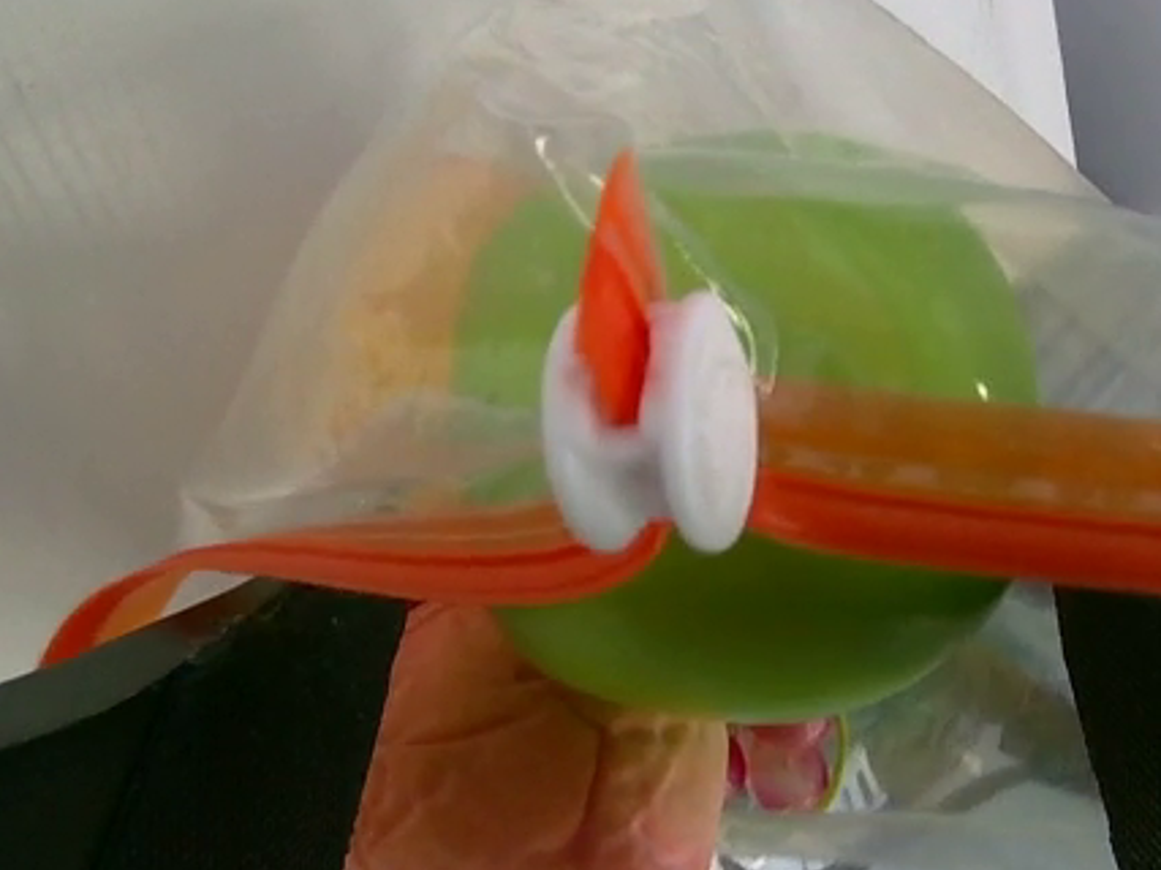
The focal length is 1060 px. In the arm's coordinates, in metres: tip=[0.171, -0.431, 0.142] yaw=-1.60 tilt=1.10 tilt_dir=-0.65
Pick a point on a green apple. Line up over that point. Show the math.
Green apple: at (789, 634)
Where the gripper would land: (289, 445)
Error right in the picture ≈ -0.019 m, ignoring height (the point only appears right of the landing spot because of the viewpoint)
Error up in the picture ≈ -0.008 m
Picture right, in the arm's axes = (cos(yaw), sin(yaw)) = (cos(-1.60), sin(-1.60)) = (-0.029, -1.000)
Picture up, in the arm's axes = (-sin(yaw), cos(yaw)) = (1.000, -0.029)
Move = error right × picture right + error up × picture up = -0.019 × (-0.029, -1.000) + (-0.008) × (1.000, -0.029) = (-0.007, 0.019) m
New position = tip + move = (0.171, -0.431) + (-0.007, 0.019) = (0.164, -0.412) m
Distance to move = √((-0.007)² + 0.019²) = 0.02025 m
Lined up already (within 0.02 m)? 0.02025 ≥ 0.02, so no
